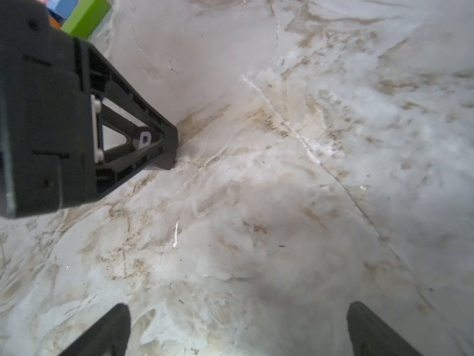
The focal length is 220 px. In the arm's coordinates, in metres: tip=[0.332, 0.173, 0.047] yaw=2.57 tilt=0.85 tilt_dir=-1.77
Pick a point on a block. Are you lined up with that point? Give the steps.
Block: at (92, 8)
Where the gripper would land if lowered straight down: (263, 304)
Offset right in the image ≈ -0.187 m
Offset up in the image ≈ 0.277 m
Image right, in the arm's axes = (cos(yaw), sin(yaw)) = (cos(2.57), sin(2.57)) = (-0.841, 0.541)
Image up, in the arm's axes = (-sin(yaw), cos(yaw)) = (-0.541, -0.841)
Move = offset right × image right + offset up × image up = -0.187 × (-0.841, 0.541) + 0.277 × (-0.541, -0.841) = (0.007, -0.334) m
Target = tip + move = (0.332, 0.173) + (0.007, -0.334) = (0.339, -0.161) m
Distance to move = √(0.007² + (-0.334)²) = 0.334 m
Lined up (within 0.02 m)? 0.334 ≥ 0.02, so no
